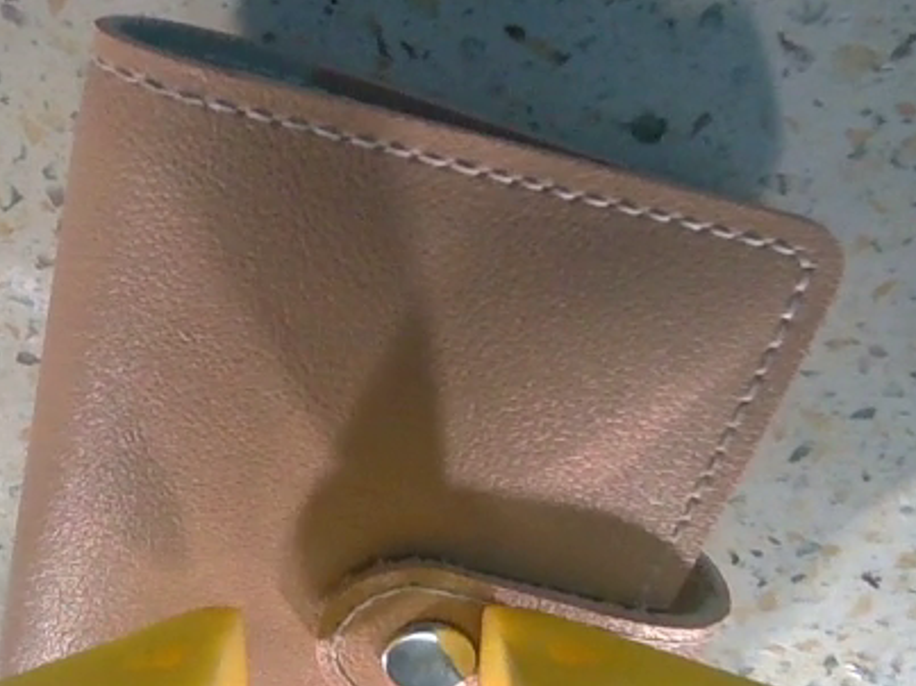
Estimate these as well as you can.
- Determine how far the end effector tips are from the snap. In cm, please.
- 0.7 cm
